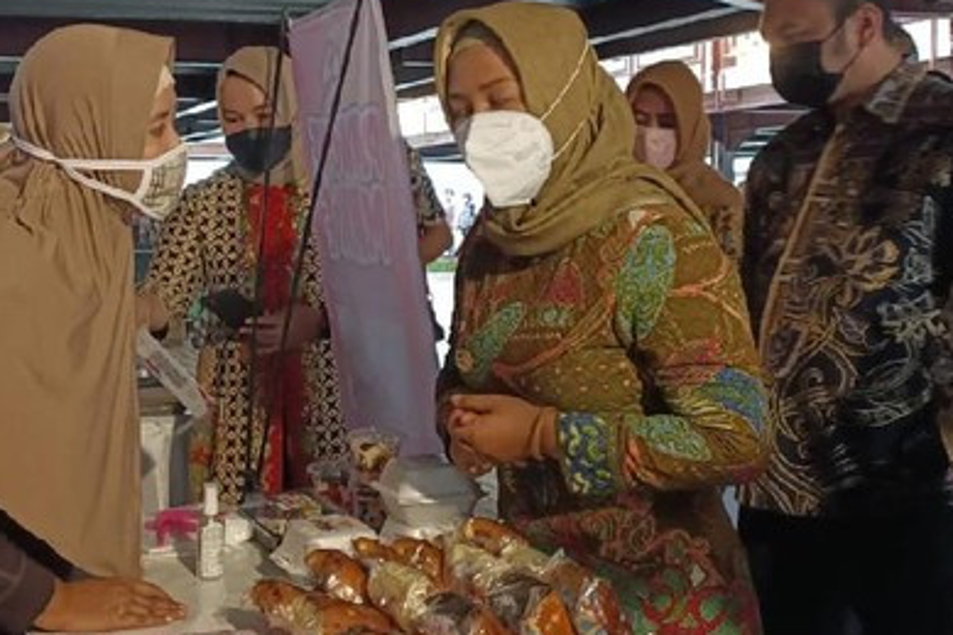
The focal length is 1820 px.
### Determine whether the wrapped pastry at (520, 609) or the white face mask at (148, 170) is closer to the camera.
Closer: the wrapped pastry

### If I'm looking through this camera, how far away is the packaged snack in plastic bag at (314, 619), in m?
1.613 meters, roughly.

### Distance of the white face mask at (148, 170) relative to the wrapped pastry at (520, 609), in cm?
It comes to 69.6 centimeters.

